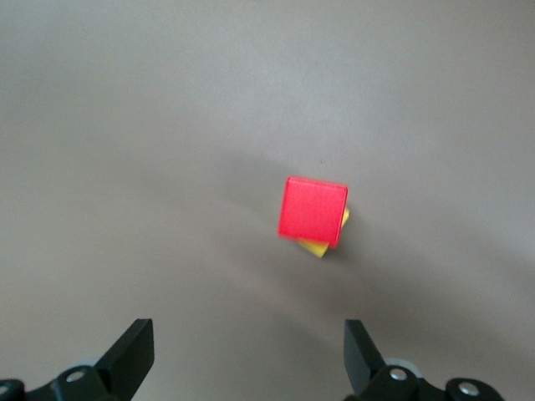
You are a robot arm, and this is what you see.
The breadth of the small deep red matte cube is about 0.050 metres.
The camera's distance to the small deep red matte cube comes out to 0.267 metres.
